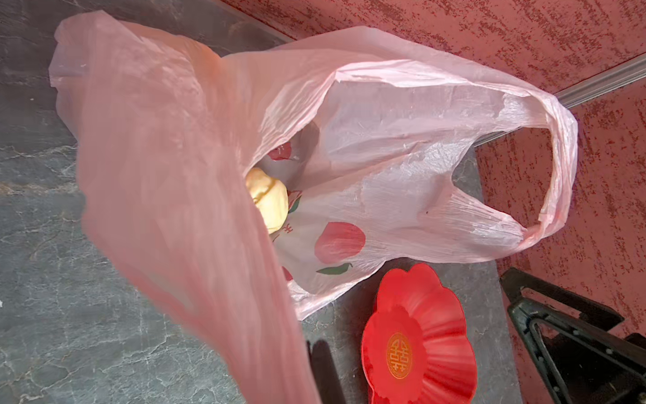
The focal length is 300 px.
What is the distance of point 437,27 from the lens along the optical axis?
0.525 m

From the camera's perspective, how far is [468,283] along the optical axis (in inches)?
26.20

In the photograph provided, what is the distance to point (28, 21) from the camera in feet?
0.951

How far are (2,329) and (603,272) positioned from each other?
3.081 feet

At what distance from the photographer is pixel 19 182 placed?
0.262m

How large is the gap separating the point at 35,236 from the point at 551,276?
3.014 feet

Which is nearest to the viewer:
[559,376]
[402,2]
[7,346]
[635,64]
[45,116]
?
[559,376]

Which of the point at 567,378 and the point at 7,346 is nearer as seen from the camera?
the point at 567,378

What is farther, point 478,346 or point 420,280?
point 478,346

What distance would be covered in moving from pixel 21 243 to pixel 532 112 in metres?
0.418

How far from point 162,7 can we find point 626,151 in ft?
2.924

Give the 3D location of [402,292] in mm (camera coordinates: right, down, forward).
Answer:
(129, 136, 512)

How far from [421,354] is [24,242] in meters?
0.540

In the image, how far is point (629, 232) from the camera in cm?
63.7

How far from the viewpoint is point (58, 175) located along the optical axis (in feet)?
0.921

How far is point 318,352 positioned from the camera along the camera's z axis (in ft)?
0.290

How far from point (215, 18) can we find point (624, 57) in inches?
31.21

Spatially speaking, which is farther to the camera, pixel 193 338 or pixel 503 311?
pixel 503 311

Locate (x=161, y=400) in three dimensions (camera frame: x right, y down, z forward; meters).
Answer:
(-0.155, 0.177, 0.295)

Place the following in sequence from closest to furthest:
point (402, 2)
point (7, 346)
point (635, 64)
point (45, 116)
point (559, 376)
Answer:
1. point (559, 376)
2. point (7, 346)
3. point (45, 116)
4. point (402, 2)
5. point (635, 64)

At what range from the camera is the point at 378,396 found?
44.8 cm

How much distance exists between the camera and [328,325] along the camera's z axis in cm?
43.1

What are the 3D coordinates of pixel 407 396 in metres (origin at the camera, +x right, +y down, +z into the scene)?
(0.127, 0.274, 0.484)
